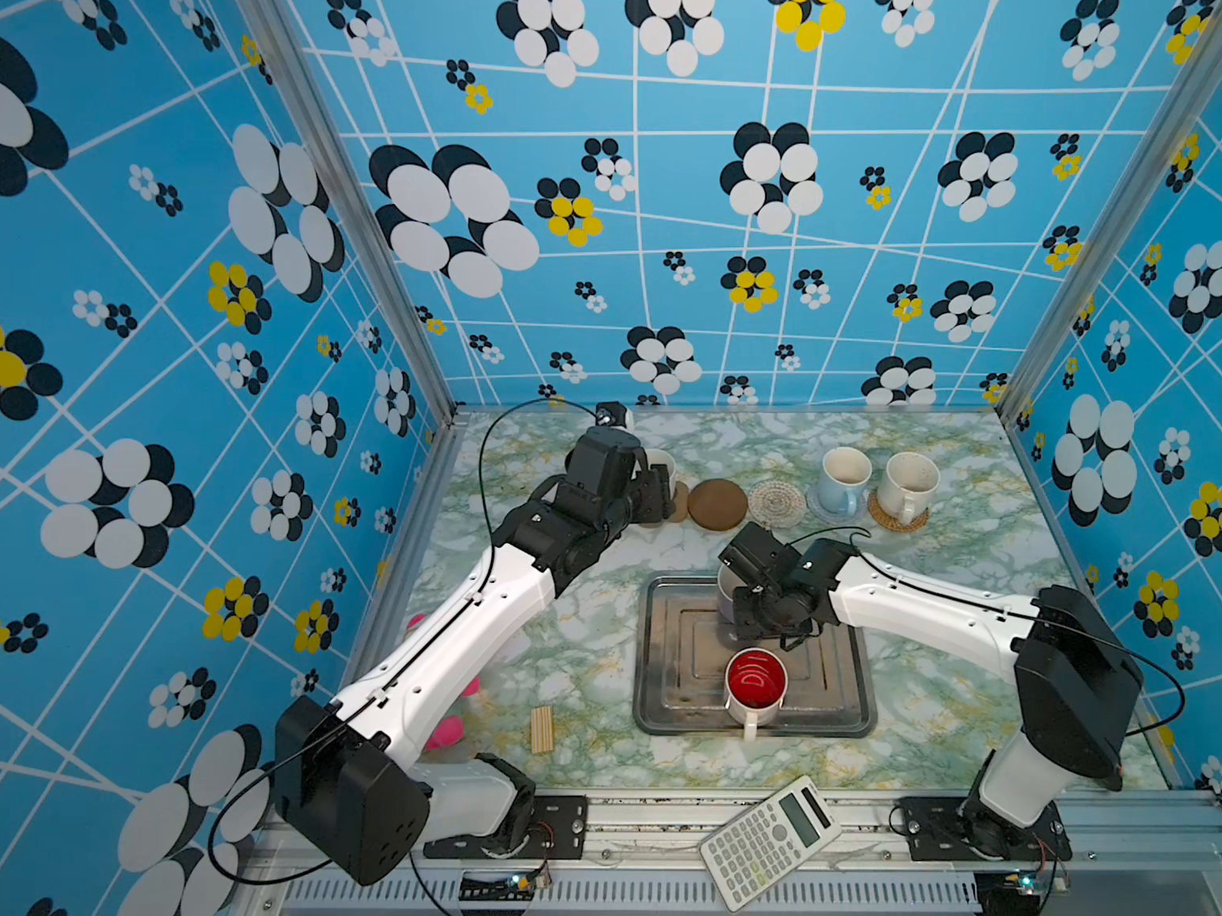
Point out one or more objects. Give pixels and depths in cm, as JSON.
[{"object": "small wooden block", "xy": [541, 718], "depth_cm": 82.8}]
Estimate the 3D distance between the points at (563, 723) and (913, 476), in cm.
70.1
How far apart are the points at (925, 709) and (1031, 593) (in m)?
0.287
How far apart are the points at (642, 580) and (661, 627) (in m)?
0.089
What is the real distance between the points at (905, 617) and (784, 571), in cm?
15.7
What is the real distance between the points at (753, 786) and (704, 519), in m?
0.432
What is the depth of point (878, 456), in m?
1.154
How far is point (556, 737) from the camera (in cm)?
82.6
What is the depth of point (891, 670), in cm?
88.8
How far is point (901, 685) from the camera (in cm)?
86.8
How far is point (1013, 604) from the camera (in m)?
0.490
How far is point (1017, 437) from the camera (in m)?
1.240
